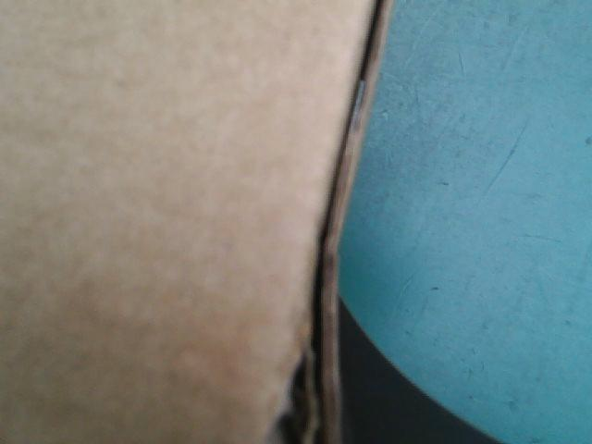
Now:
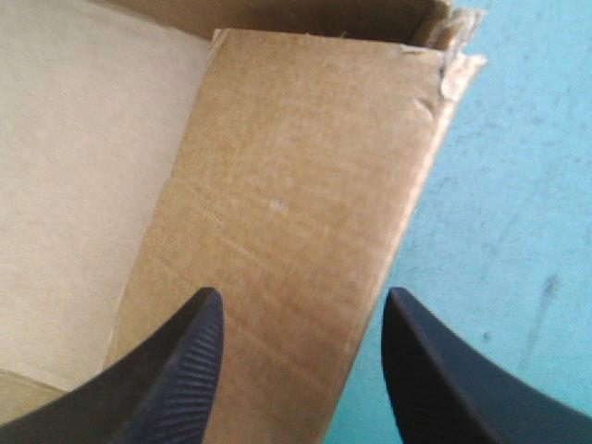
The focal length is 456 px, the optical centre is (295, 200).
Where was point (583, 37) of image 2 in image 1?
out of view
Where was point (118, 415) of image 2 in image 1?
on the gripper
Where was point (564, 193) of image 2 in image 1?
out of view
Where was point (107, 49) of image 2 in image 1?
out of view
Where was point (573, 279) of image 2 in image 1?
out of view
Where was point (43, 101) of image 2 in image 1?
out of view
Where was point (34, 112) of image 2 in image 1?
out of view
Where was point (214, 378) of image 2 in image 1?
on the gripper
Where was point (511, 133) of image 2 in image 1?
out of view
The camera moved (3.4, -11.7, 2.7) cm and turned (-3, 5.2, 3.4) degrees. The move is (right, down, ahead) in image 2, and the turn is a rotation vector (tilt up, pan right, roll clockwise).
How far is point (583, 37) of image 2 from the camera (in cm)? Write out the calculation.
Match in image 1: out of view, so can't triangulate
Depth ≈ 21.0 cm
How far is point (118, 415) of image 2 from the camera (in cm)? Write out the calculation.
Match in image 1: it moves with the camera, so can't triangulate
Depth ≈ 6.5 cm
